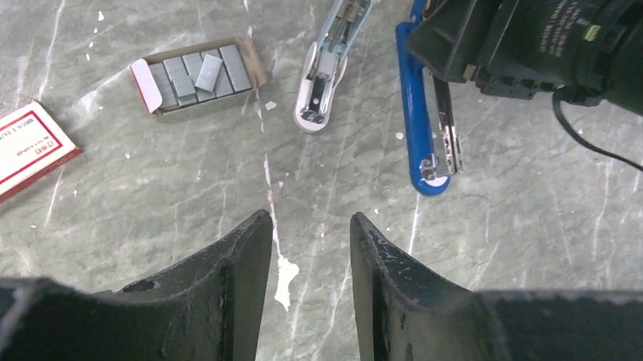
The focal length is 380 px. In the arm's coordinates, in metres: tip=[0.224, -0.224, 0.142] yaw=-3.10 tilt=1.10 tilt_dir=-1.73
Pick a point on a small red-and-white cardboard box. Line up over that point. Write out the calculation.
Small red-and-white cardboard box: pixel (26, 141)
Spot straight below the gripper: (250, 229)
Gap right in the image ≈ -0.137 m
Gap up in the image ≈ 0.047 m
Image right, in the arm's axes = (cos(yaw), sin(yaw)) = (cos(-3.10), sin(-3.10)) = (-0.999, -0.042)
Image up, in the arm's axes = (-sin(yaw), cos(yaw)) = (0.042, -0.999)
Move = gap right × image right + gap up × image up = -0.137 × (-0.999, -0.042) + 0.047 × (0.042, -0.999) = (0.139, -0.041) m
Target = tip + move = (0.224, -0.224) + (0.139, -0.041) = (0.363, -0.265) m
Distance to move = √(0.139² + (-0.041)²) = 0.145 m
Lined up before the move (within 0.02 m)? 0.145 ≥ 0.02, so no
